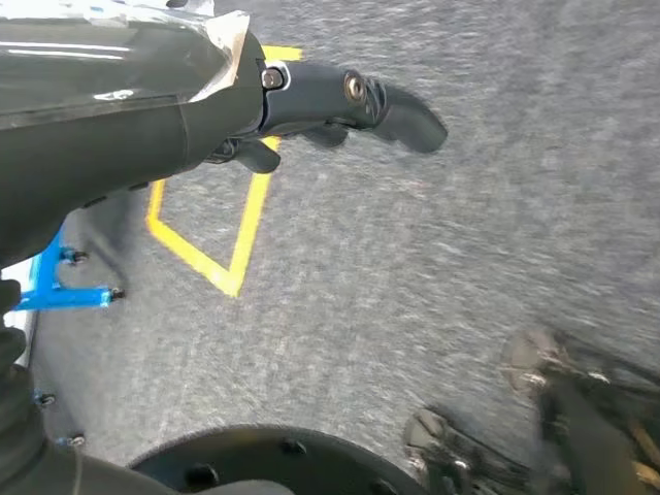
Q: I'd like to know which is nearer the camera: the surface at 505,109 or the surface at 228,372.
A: I'd say the surface at 505,109.
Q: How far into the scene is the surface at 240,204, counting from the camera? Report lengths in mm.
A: Roughly 405 millimetres.
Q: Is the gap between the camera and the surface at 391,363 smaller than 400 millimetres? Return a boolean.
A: True
